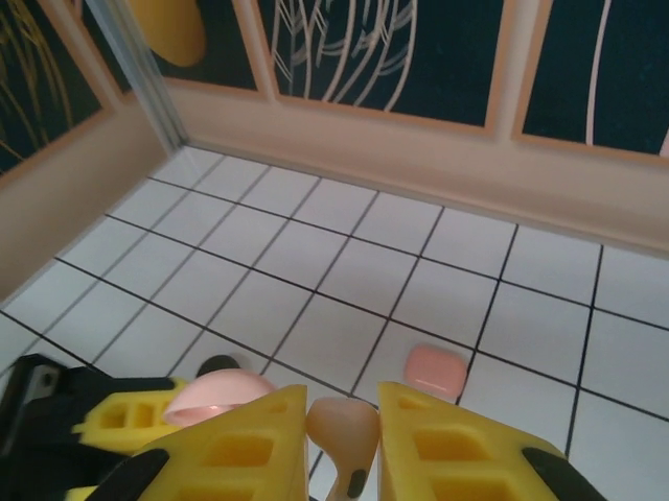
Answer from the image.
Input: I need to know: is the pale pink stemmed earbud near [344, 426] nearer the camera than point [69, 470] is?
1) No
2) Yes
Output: 2)
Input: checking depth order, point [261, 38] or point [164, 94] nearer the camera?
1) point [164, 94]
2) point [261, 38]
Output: 2)
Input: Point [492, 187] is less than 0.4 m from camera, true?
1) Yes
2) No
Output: 2)
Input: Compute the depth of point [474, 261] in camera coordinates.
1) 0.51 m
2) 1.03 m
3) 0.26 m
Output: 1)
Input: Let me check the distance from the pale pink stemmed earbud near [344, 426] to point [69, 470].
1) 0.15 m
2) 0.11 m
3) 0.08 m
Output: 1)
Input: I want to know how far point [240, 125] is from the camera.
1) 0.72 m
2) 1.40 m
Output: 1)
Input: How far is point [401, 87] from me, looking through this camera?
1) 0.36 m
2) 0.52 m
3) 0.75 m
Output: 2)
